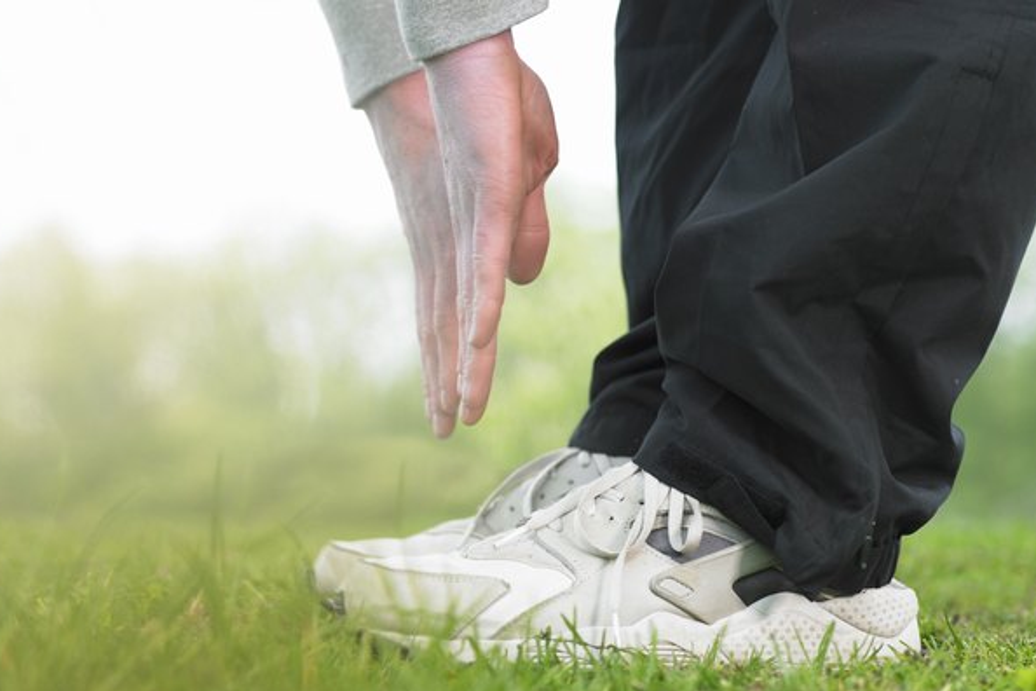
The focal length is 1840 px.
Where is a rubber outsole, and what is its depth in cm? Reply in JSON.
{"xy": [722, 639], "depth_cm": 91.1}
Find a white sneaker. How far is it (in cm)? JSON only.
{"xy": [621, 588], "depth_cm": 93.2}
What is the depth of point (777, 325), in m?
0.905
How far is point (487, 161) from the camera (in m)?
0.936
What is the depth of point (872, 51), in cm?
91.8
